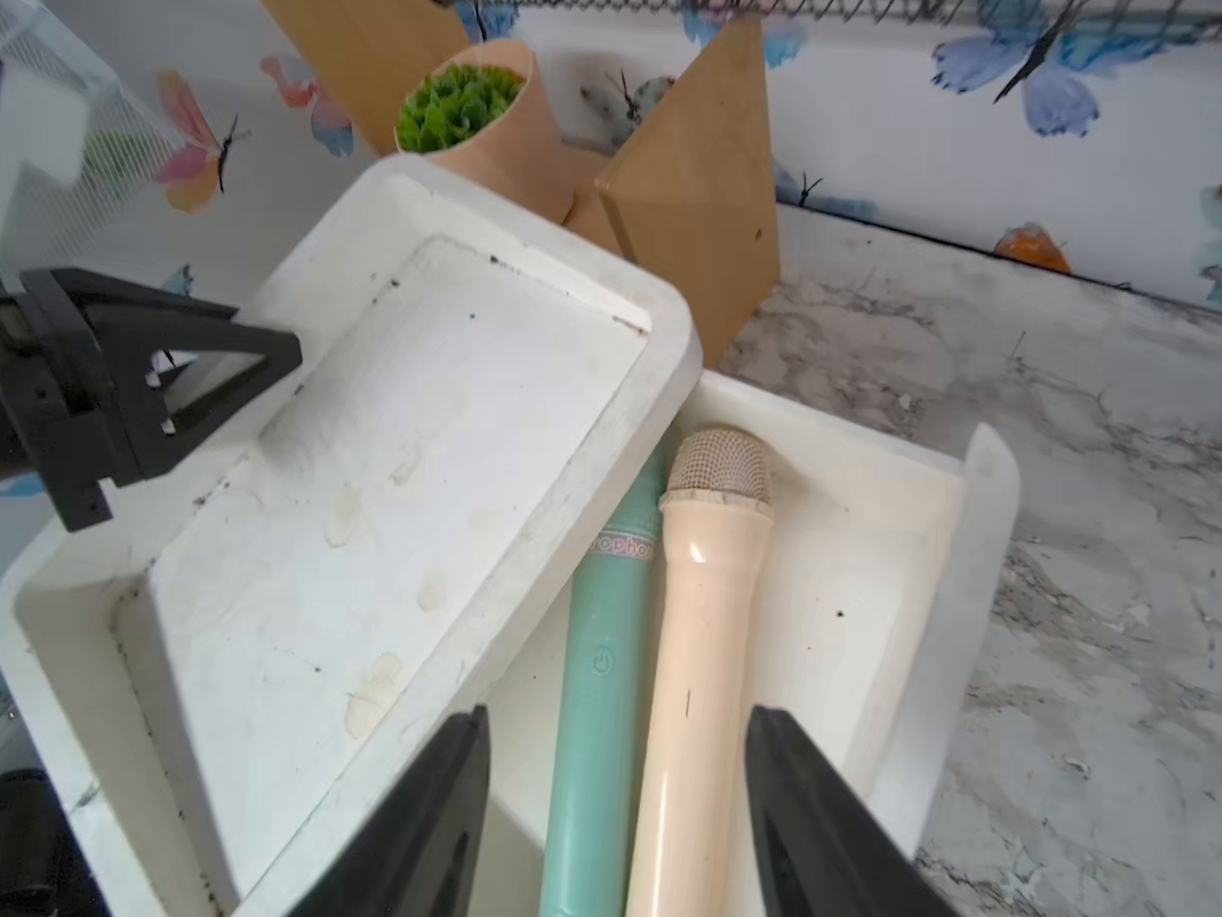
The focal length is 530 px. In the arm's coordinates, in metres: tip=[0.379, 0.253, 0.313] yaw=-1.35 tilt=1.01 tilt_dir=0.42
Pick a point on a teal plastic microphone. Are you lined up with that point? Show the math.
Teal plastic microphone: at (585, 876)
Going straight down, the gripper lands at: (700, 757)
Offset right in the picture ≈ -0.046 m
Offset up in the picture ≈ -0.035 m
Picture right, in the arm's axes = (cos(yaw), sin(yaw)) = (cos(-1.35), sin(-1.35)) = (0.219, -0.976)
Picture up, in the arm's axes = (-sin(yaw), cos(yaw)) = (0.976, 0.219)
Move = offset right * picture right + offset up * picture up = -0.046 * (0.219, -0.976) + (-0.035) * (0.976, 0.219) = (-0.044, 0.037) m
Goal = tip + move = (0.379, 0.253) + (-0.044, 0.037) = (0.335, 0.290) m
Length of the move = sqrt((-0.044)^2 + 0.037^2) = 0.057 m
Lined up (within 0.02 m)? 0.057 >= 0.02, so no
